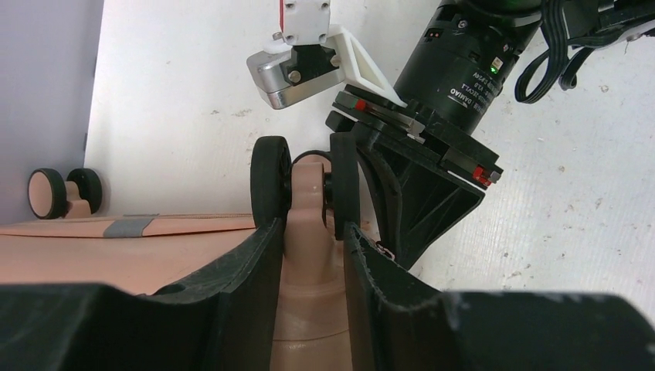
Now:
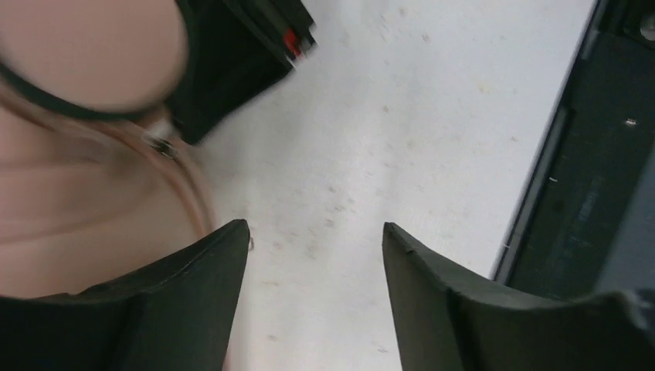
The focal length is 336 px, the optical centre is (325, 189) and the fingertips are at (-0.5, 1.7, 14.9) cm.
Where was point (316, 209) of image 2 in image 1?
[488, 273]
